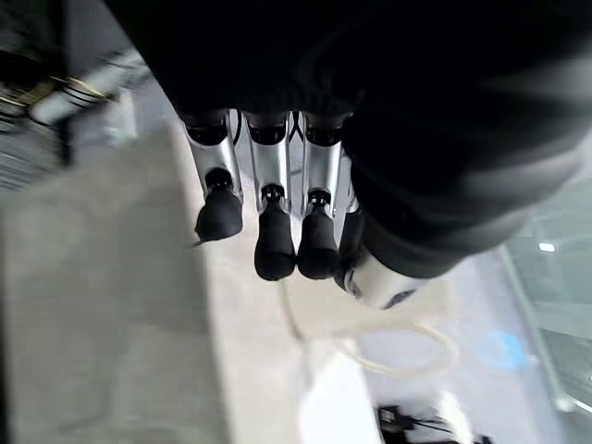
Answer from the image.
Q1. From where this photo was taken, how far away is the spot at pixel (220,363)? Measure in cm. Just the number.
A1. 20.3

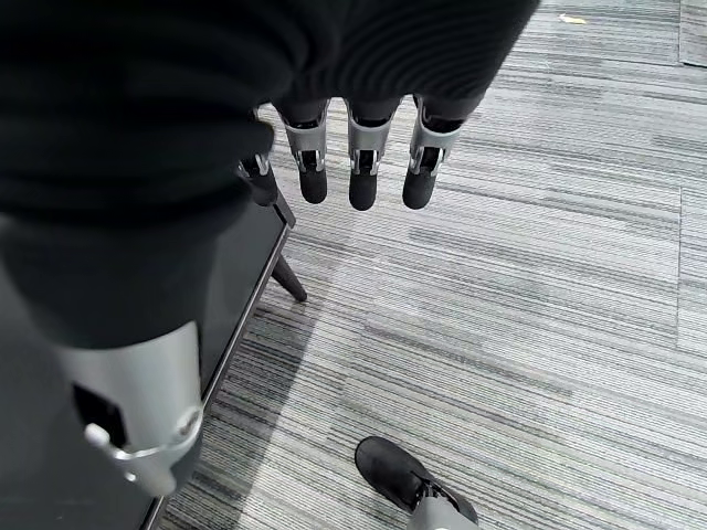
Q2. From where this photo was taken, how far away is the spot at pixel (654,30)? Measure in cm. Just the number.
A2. 74.4

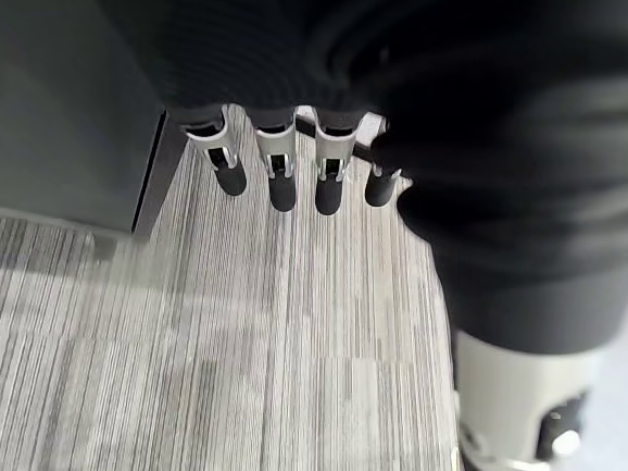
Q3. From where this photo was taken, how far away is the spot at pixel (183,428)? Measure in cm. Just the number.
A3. 52.3

